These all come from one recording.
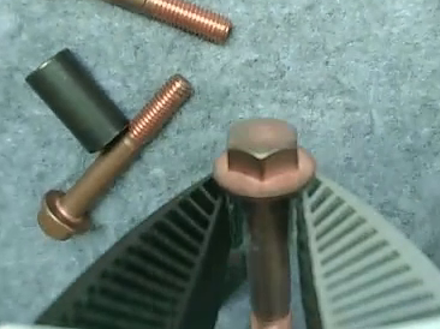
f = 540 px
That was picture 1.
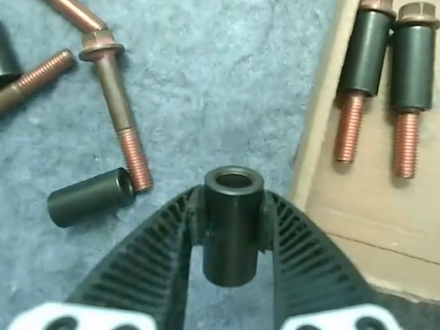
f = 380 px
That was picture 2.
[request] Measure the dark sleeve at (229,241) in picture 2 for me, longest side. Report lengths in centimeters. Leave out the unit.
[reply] 3.8
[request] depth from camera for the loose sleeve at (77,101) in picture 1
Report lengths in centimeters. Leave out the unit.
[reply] 18.4
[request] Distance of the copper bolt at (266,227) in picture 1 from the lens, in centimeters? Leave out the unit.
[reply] 11.3
